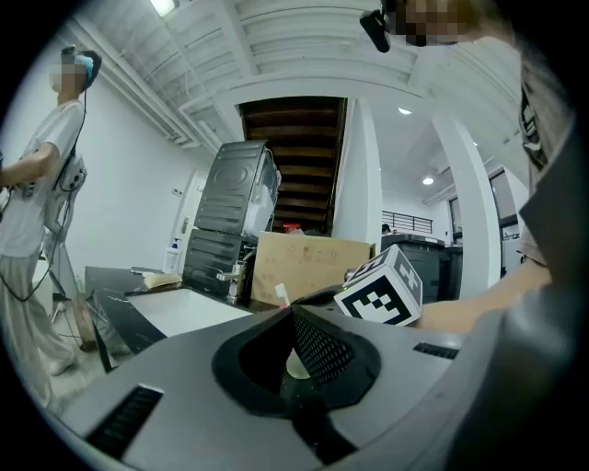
range delta pixel (190, 211) minus pixel (282, 161) = 0.5 meters
pixel (263, 131) distance from viewpoint = 1.6 meters
how much farther pixel (190, 179) is than pixel (409, 289) = 2.1 meters
